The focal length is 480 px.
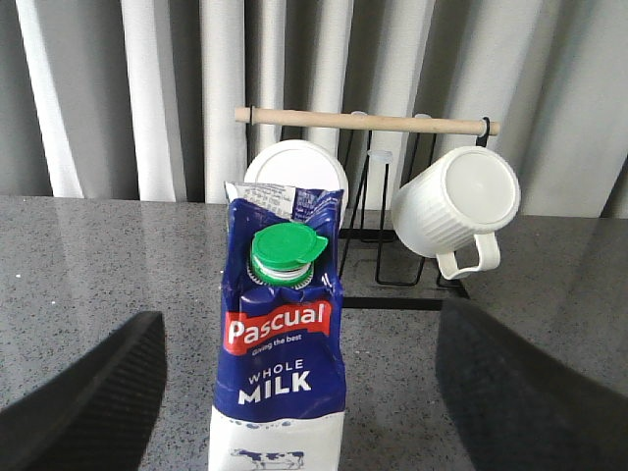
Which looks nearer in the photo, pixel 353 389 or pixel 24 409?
pixel 24 409

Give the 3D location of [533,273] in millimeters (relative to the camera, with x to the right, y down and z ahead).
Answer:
(254, 69, 562)

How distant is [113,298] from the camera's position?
460 mm

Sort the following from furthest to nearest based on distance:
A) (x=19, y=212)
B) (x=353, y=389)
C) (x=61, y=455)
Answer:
1. (x=19, y=212)
2. (x=353, y=389)
3. (x=61, y=455)

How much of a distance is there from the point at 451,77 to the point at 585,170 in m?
0.230

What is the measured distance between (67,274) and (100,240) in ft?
0.203

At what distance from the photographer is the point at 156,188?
2.005 ft

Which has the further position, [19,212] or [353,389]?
[19,212]

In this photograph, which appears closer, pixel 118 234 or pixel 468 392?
pixel 468 392

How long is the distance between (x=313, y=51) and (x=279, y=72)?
1.91 inches

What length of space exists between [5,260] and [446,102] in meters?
0.536

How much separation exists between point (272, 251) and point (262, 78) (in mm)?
359

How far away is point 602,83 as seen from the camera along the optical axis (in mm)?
595

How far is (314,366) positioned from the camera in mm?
232

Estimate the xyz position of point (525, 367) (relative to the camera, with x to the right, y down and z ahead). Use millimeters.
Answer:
(34, 25, 79)

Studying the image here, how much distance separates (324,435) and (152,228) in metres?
0.392

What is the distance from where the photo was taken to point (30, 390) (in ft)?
1.200

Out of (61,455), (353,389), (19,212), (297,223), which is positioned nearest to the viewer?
(61,455)

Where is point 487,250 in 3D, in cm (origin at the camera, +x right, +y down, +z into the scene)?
(14.0, 3.0, 39.1)

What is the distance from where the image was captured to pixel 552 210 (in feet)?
2.265

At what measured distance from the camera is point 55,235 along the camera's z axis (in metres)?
0.543

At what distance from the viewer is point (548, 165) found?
2.157 ft

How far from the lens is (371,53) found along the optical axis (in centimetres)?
56.8
